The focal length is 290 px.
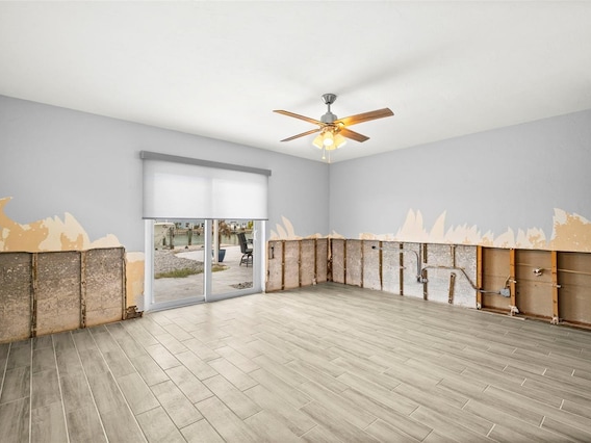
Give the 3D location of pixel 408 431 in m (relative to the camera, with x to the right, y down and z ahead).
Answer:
(0.77, 1.42, 1.95)

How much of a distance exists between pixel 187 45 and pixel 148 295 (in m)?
3.60

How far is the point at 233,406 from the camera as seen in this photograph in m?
2.28

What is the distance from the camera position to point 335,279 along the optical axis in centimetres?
689

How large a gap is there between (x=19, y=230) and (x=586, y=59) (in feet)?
20.5

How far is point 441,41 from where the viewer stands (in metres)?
2.33

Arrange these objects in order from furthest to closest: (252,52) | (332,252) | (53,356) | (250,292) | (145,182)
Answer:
(332,252)
(250,292)
(145,182)
(53,356)
(252,52)

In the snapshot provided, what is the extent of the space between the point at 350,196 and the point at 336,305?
2.64 m

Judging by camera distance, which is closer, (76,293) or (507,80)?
(507,80)

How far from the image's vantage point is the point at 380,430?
1970 mm

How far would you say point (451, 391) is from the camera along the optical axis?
7.83ft

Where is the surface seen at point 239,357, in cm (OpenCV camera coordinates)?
(-57, 141, 309)

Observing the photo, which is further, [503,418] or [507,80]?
[507,80]

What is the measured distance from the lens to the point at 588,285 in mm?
3720

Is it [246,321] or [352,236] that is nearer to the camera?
[246,321]

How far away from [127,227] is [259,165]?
2.54 meters

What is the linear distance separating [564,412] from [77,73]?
516 centimetres

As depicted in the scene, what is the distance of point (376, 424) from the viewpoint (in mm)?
2022

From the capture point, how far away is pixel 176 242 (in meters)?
5.37

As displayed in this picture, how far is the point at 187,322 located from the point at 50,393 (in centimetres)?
173

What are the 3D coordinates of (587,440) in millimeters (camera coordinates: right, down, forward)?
(1887, 1415, 1804)

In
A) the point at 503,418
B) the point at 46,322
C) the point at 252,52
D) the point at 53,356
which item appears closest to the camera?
the point at 503,418

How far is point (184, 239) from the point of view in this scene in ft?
17.7
